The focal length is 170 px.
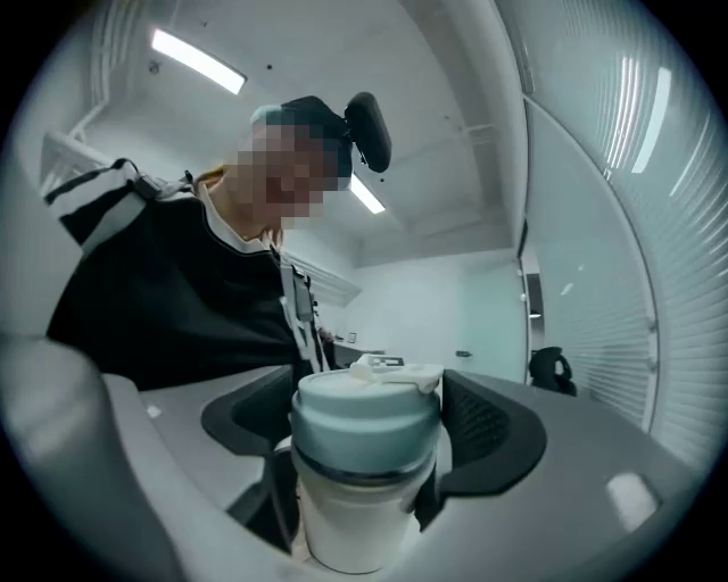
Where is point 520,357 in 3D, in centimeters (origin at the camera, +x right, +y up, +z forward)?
(181.7, -81.7, 155.2)

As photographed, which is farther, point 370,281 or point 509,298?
point 370,281

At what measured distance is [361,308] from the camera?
338.8 cm

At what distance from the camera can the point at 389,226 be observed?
3417mm

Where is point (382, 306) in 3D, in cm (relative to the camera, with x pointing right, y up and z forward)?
(28.8, -32.0, 306.7)

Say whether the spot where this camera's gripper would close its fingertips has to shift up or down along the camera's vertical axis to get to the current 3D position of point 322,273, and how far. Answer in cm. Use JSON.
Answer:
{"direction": "up", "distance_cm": 30.5}

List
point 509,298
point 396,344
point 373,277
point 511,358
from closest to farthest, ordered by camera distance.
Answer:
point 511,358
point 509,298
point 396,344
point 373,277

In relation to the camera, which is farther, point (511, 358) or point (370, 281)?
point (370, 281)

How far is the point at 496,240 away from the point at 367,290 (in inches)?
93.90

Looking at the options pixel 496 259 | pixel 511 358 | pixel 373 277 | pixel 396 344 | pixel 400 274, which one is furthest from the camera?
pixel 373 277

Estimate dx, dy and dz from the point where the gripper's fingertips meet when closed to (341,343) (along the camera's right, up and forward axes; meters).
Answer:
(-0.439, -0.937, 2.868)

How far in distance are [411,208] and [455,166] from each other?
1.079m

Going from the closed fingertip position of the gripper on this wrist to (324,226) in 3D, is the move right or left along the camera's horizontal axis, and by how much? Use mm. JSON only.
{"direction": "left", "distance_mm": 844}

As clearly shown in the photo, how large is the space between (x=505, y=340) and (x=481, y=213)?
1.964m

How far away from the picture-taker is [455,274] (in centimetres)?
238.0

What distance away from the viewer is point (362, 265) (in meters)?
3.726

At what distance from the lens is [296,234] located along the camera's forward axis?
2865 mm

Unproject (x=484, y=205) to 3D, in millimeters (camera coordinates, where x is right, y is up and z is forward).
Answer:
(1915, 1366, 2333)

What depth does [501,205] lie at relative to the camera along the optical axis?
2.165 metres

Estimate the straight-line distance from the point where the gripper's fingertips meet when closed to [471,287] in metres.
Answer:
2.542

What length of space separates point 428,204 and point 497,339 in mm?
2367

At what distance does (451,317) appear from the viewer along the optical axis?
7.390ft

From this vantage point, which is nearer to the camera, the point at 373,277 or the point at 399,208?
the point at 399,208

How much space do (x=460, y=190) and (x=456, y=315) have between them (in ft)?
6.395

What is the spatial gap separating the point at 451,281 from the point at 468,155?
173.9cm

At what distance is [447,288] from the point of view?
2.404m

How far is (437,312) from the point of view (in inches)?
94.66
